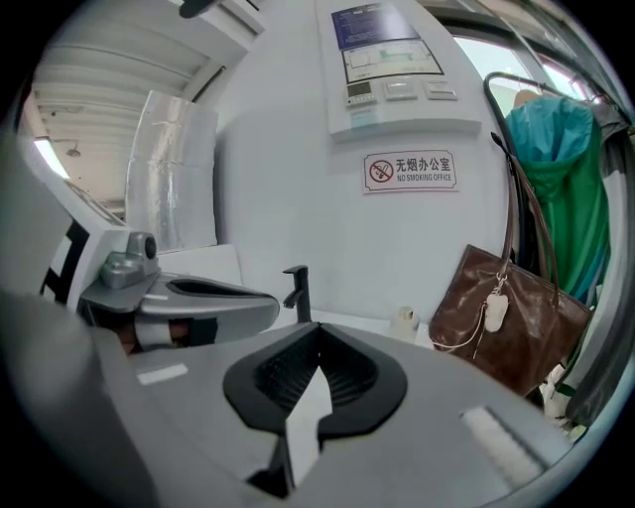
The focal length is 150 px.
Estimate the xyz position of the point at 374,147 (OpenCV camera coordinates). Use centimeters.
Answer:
(15.1, -28.7, 35.1)

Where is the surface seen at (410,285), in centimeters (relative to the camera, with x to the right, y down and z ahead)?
(24.4, 9.1, 36.3)

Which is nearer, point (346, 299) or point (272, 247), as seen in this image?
point (346, 299)

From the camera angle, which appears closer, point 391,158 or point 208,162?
point 391,158

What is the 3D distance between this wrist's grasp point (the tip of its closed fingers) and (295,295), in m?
0.261

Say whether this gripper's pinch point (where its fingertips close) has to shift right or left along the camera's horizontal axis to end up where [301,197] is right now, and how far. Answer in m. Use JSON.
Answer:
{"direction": "left", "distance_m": 0.053}

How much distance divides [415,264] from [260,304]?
38.4 centimetres

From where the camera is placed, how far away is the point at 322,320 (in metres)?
0.419

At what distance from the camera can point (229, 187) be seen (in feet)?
1.968

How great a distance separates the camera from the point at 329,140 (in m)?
0.396

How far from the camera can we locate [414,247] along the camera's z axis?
0.350 m

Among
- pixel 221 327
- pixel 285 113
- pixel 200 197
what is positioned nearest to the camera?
pixel 221 327

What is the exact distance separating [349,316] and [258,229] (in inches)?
17.77

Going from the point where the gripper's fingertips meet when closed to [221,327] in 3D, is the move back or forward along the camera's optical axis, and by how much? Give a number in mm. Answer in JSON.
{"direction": "back", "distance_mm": 28}

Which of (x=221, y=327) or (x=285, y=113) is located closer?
(x=221, y=327)

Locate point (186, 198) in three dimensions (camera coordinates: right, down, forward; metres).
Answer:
(-0.522, -0.205, 0.451)

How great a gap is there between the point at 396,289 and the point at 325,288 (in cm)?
21.1

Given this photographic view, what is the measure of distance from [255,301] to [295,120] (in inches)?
23.44

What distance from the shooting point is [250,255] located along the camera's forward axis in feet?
1.941

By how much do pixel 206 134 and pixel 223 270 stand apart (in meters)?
0.619

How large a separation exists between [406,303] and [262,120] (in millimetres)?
843

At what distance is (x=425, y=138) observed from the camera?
0.953 ft

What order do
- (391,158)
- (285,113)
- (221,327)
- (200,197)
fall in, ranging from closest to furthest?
(221,327)
(391,158)
(285,113)
(200,197)

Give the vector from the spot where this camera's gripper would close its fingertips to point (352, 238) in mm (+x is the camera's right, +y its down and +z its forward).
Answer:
(100, -89, 308)

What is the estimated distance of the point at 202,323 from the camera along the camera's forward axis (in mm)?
67

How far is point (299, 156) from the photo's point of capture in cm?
44.4

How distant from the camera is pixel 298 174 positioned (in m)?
0.455
